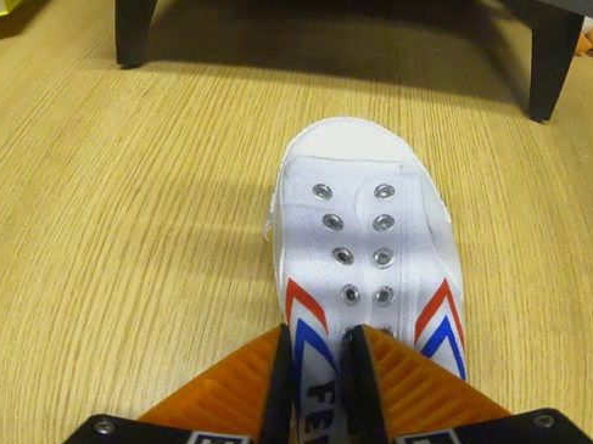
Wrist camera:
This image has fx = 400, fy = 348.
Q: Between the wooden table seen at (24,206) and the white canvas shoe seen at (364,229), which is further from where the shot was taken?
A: the wooden table
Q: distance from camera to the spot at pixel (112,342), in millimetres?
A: 160 mm
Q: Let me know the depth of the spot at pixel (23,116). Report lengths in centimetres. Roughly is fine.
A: 23 cm
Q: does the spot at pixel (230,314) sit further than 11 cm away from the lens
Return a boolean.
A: true
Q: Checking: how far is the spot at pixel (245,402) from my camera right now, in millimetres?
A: 101 mm
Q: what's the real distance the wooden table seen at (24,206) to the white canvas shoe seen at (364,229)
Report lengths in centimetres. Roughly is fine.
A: 19 cm
